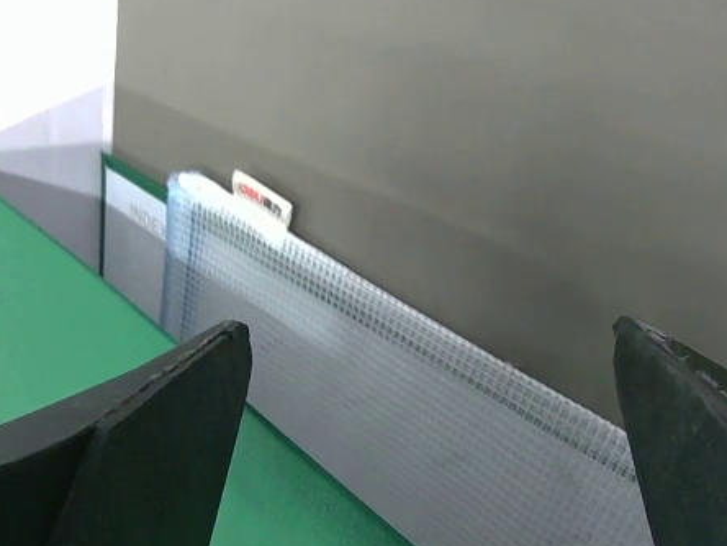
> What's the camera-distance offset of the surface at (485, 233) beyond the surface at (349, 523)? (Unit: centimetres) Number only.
3.4
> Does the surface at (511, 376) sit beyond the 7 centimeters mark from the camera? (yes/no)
yes
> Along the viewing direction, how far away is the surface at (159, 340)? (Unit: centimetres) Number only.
17.1
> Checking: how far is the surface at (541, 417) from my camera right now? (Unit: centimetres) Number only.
16.6
